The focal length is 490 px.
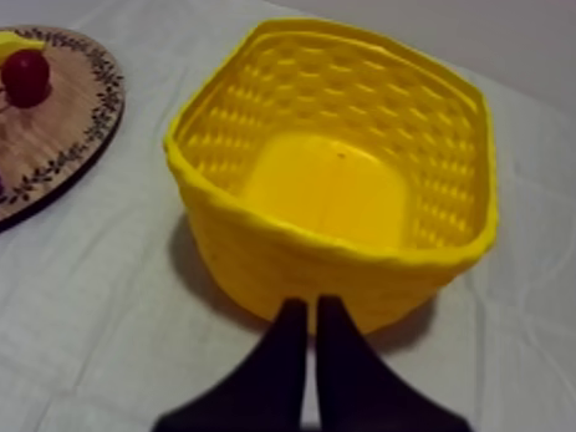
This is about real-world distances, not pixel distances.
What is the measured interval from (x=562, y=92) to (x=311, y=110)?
40.1 cm

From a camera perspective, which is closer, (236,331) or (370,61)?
(236,331)

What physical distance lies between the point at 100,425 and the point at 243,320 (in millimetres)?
110

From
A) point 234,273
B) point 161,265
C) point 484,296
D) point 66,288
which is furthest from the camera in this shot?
point 484,296

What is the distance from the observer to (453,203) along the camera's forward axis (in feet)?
1.03

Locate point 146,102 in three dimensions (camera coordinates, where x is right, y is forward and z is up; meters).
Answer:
(-0.131, 0.422, 0.103)

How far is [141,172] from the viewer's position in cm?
36.4

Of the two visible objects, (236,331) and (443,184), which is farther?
(443,184)

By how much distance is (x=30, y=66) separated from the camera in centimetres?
37.0

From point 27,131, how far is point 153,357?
23.3cm

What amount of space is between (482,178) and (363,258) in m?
0.12

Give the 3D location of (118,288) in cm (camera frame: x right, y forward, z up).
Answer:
(-10.8, 29.4, -4.5)

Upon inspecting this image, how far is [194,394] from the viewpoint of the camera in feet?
0.84

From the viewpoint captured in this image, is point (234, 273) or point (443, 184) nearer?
point (234, 273)

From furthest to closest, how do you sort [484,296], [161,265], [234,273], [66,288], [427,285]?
[484,296] > [161,265] > [66,288] > [234,273] > [427,285]

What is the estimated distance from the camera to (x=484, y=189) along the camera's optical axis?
26.7cm

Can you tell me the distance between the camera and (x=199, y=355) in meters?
0.28

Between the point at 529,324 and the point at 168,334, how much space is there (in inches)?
10.30

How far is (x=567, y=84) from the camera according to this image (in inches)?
22.15

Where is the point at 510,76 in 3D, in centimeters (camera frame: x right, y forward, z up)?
(29.7, 58.5, 19.1)

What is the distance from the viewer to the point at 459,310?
1.082ft

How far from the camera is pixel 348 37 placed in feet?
1.18

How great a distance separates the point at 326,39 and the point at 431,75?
0.284 feet
